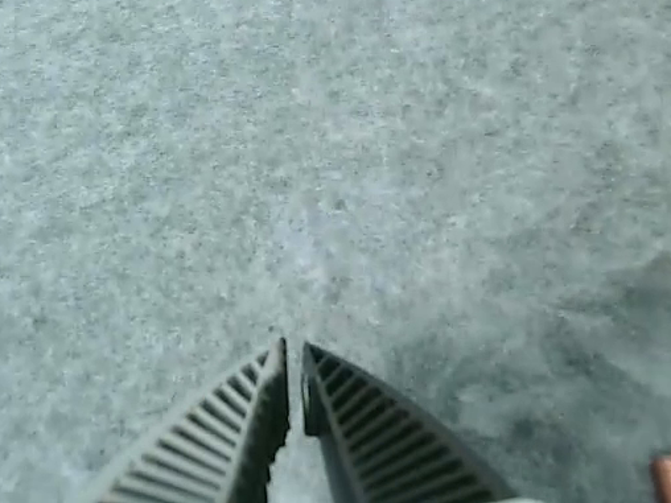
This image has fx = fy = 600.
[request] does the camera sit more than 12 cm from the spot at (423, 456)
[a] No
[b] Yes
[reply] [a]
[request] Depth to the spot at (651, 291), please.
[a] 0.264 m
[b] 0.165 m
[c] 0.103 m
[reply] [b]
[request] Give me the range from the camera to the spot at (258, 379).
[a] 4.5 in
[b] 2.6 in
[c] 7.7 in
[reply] [a]
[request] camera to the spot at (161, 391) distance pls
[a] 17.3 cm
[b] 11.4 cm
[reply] [a]
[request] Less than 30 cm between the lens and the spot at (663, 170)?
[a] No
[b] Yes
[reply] [b]
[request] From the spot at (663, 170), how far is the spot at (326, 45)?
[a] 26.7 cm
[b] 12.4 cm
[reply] [b]
